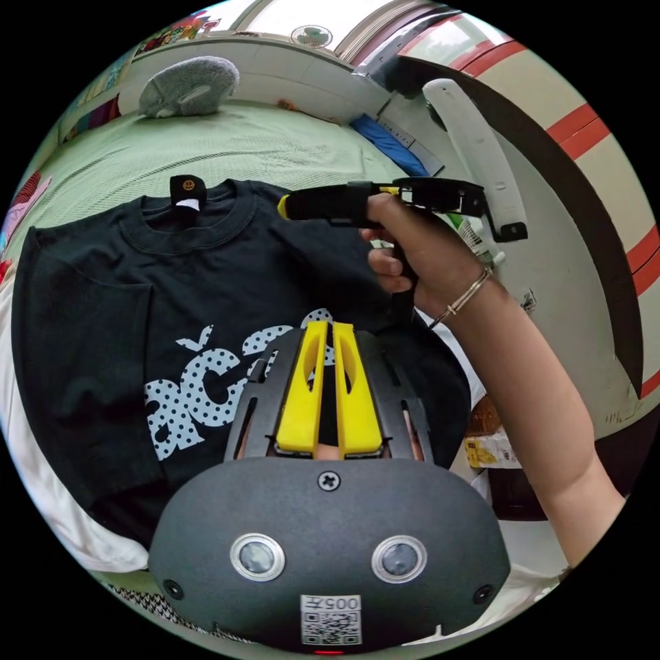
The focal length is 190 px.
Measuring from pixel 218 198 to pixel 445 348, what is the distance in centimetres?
54.6

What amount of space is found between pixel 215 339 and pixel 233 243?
0.167 m

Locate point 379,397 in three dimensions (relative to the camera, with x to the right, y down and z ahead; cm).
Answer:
(2.0, 2.7, 7.9)

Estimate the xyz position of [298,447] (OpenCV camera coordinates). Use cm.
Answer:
(-1.3, 4.0, 6.2)

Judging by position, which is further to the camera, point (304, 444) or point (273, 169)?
point (273, 169)

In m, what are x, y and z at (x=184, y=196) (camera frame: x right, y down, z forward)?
(-0.252, -0.234, 0.214)

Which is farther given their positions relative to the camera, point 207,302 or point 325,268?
point 325,268

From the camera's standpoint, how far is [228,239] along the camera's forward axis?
0.887ft

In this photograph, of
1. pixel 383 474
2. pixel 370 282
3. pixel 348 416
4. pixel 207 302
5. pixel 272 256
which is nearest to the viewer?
pixel 383 474

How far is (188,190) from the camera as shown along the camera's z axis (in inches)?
8.39

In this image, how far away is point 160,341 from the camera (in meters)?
0.187

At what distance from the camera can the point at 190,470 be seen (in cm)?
16.2

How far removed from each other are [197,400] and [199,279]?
0.551 feet

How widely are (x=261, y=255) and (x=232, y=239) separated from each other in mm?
59

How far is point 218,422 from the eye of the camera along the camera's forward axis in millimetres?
202

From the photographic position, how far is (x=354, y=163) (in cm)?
65.3

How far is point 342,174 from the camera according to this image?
0.525 m

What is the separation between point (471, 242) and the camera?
0.856 meters

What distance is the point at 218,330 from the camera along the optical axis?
231 millimetres

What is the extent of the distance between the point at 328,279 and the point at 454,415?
1.260 ft

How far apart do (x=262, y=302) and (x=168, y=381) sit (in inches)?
6.79

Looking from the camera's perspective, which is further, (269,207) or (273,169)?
(273,169)

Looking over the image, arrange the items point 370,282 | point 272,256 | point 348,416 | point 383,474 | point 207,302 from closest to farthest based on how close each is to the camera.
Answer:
point 383,474 < point 348,416 < point 207,302 < point 272,256 < point 370,282
